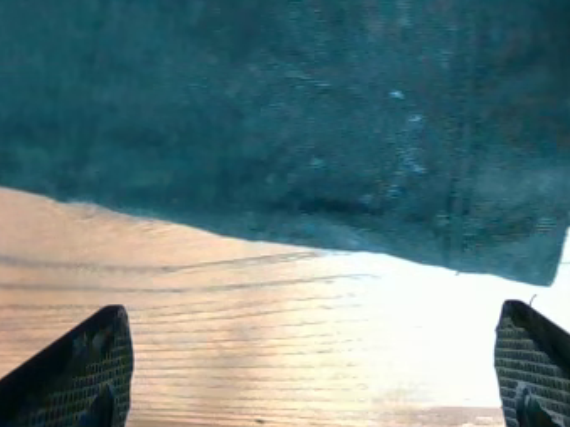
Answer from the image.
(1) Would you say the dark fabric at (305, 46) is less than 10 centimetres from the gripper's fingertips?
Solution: Yep.
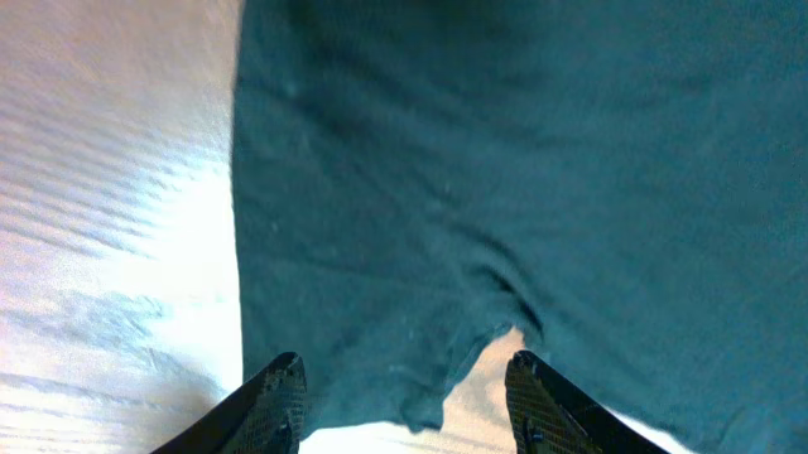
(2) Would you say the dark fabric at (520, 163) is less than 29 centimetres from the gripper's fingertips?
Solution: Yep.
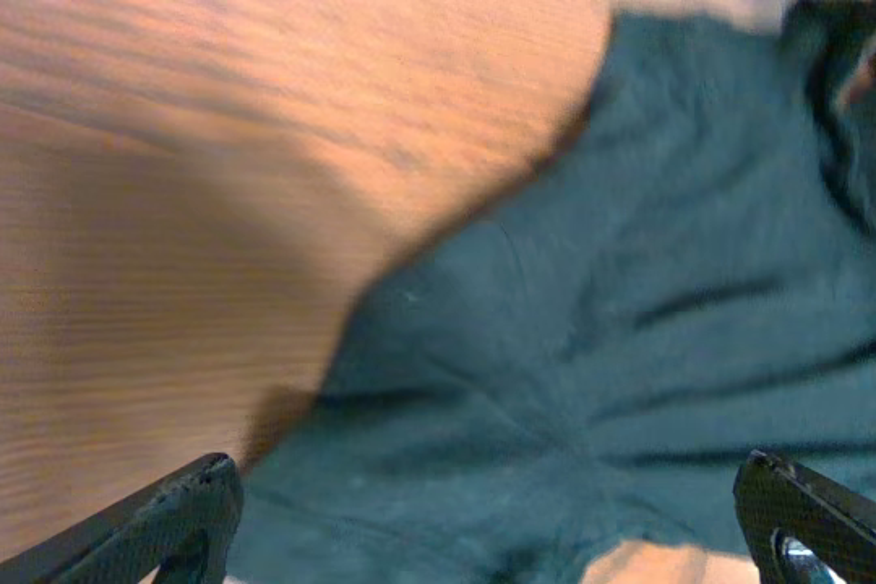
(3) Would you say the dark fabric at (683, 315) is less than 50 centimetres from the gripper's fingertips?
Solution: Yep.
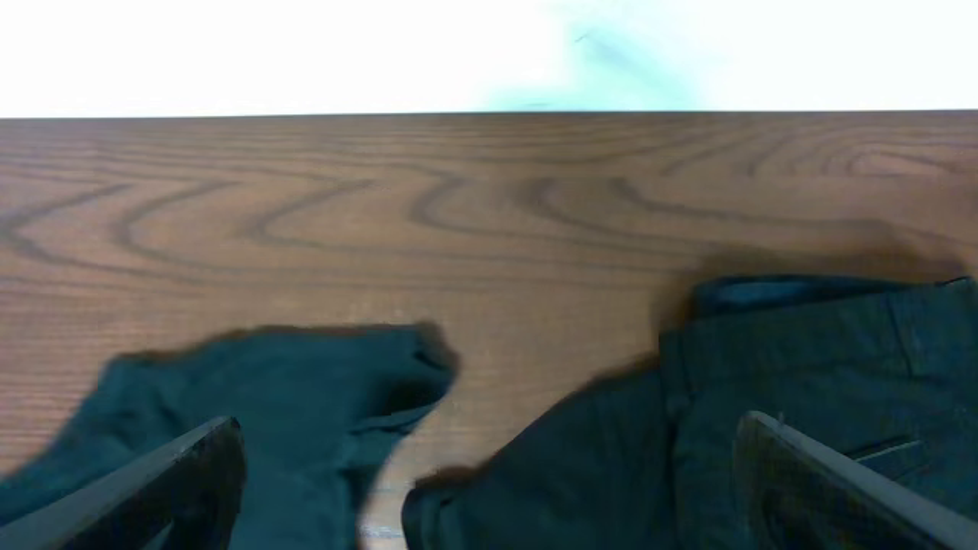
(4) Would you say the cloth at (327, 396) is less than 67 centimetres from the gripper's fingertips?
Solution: Yep.
